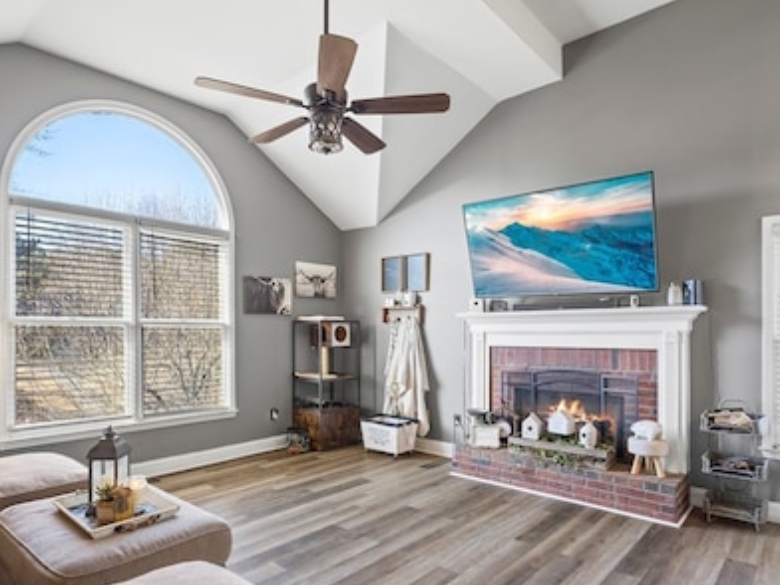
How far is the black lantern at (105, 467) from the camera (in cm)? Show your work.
Opposite edges: (111, 426), (91, 508)
Actual span ≈ 39.7 cm
Span in the image = √((111 − 91)² + (508 − 426)²) = 84 px
Focal length ≈ 510 px
Depth = focal length × actual span / span in the image = 510 × 39.7 / 84 = 241.0 cm
